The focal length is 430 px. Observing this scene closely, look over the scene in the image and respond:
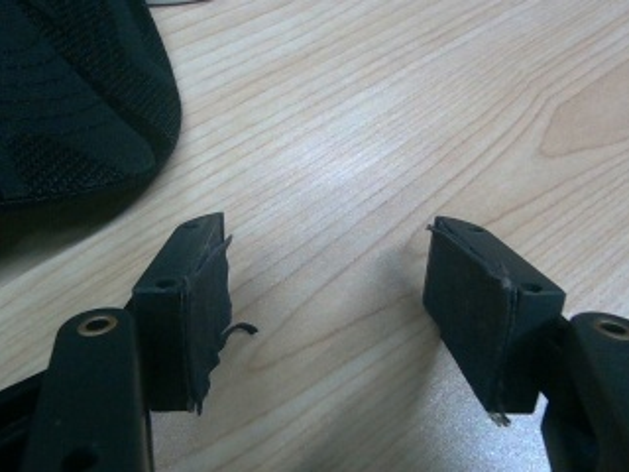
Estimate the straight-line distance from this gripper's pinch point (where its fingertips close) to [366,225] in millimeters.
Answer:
16

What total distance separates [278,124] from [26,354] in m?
0.09

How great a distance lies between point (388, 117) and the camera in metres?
0.14

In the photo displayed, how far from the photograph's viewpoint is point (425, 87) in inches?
5.78

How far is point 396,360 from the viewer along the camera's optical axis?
103mm

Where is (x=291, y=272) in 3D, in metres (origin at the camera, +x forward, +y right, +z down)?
(0.111, -0.006, 0.009)

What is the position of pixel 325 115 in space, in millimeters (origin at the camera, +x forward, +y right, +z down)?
(138, 3, -39)

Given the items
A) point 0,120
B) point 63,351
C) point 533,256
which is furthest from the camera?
point 533,256

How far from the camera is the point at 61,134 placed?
9.7 cm

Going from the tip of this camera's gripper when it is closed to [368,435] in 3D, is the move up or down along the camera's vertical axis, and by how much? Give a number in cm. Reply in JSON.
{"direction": "down", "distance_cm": 3.8}

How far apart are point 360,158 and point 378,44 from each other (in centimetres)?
5.4

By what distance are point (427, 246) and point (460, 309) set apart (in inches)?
1.48

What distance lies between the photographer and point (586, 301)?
115mm

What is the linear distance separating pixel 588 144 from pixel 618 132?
0.042 ft

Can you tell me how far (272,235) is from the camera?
0.380 feet

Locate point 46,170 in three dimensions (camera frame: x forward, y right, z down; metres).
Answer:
(0.091, -0.060, -0.015)

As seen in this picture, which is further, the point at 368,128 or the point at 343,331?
the point at 368,128

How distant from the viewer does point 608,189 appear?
0.435ft

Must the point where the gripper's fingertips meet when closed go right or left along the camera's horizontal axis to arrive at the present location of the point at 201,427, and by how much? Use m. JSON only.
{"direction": "left", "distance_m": 0.028}

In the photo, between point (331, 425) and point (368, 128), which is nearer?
point (331, 425)

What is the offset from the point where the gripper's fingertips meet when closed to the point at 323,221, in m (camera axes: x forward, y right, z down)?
(0.006, -0.001, -0.011)

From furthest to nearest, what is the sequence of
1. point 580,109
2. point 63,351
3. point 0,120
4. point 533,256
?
point 580,109, point 533,256, point 0,120, point 63,351

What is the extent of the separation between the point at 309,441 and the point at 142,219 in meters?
0.07

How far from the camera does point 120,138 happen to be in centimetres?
10.8

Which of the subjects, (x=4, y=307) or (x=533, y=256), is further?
(x=533, y=256)

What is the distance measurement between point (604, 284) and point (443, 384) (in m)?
0.05

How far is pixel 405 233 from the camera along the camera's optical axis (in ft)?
0.39
